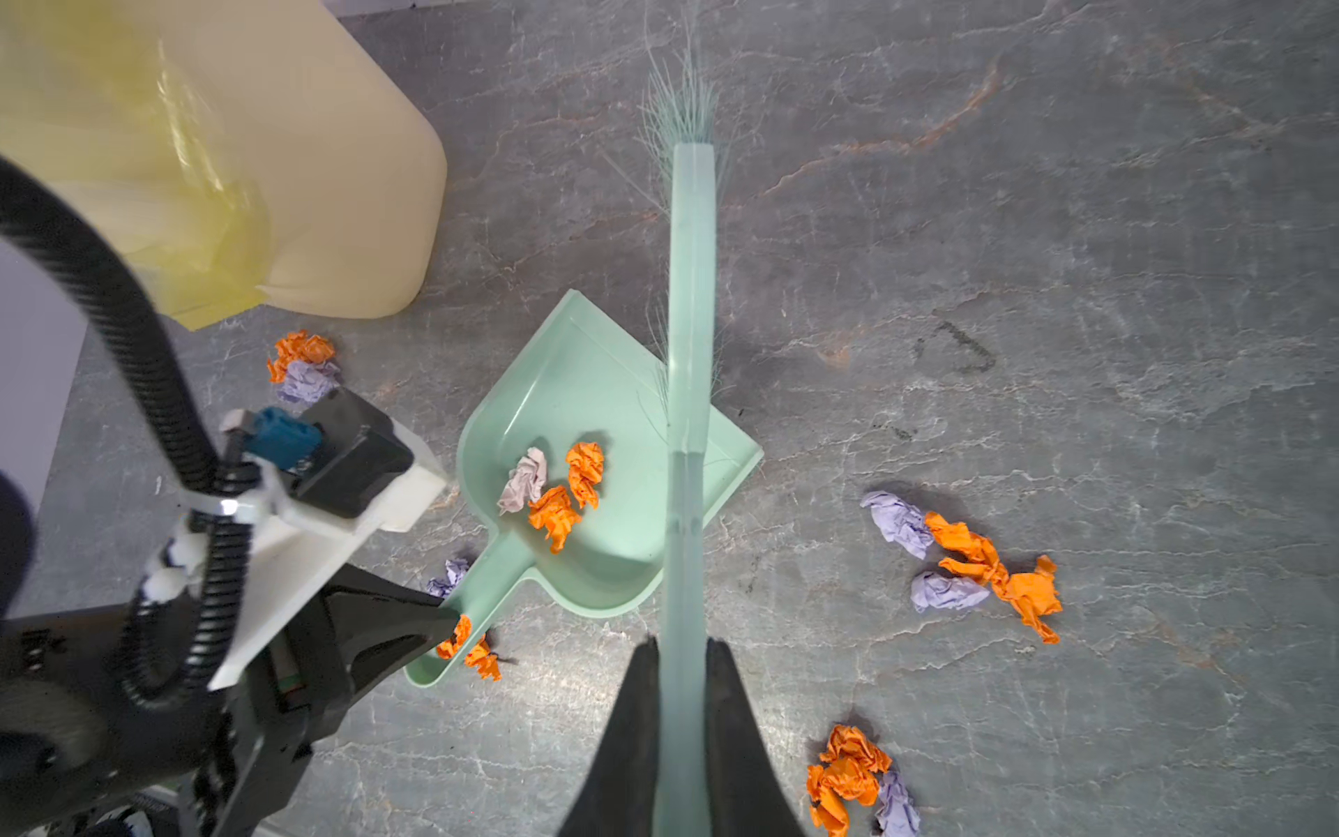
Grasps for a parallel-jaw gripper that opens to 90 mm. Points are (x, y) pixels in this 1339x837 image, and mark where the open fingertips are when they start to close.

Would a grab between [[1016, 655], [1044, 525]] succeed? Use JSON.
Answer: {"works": false, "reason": "slips"}

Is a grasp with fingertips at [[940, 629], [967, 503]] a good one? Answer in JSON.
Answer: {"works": true}

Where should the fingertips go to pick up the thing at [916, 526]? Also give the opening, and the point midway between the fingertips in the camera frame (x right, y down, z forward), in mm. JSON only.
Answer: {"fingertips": [[951, 624], [954, 502]], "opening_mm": 69, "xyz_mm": [171, 93, 293]}

